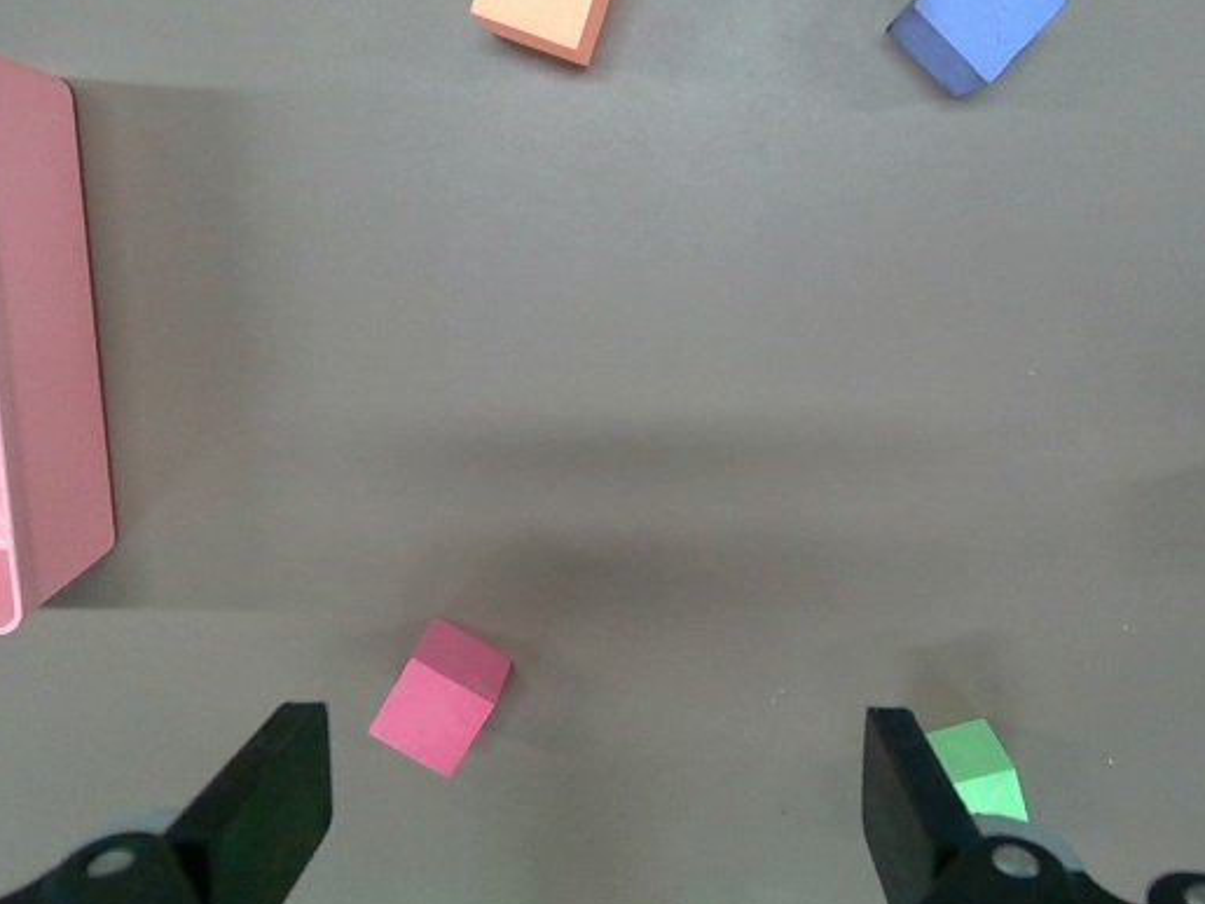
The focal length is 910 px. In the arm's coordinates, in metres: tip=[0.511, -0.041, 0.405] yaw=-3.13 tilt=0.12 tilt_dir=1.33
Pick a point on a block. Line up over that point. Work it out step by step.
Block: pixel (990, 1)
Where the gripper would land: (660, 350)
Offset right in the picture ≈ 0.179 m
Offset up in the picture ≈ 0.193 m
Picture right, in the arm's axes = (cos(yaw), sin(yaw)) = (cos(-3.13), sin(-3.13)) = (-1.000, -0.012)
Picture up, in the arm's axes = (-sin(yaw), cos(yaw)) = (0.012, -1.000)
Move = offset right * picture right + offset up * picture up = 0.179 * (-1.000, -0.012) + 0.193 * (0.012, -1.000) = (-0.177, -0.195) m
New position = tip + move = (0.511, -0.041) + (-0.177, -0.195) = (0.334, -0.236) m
Distance to move = sqrt((-0.177)^2 + (-0.195)^2) = 0.263 m
Already lined up (within 0.02 m)? 0.263 >= 0.02, so no
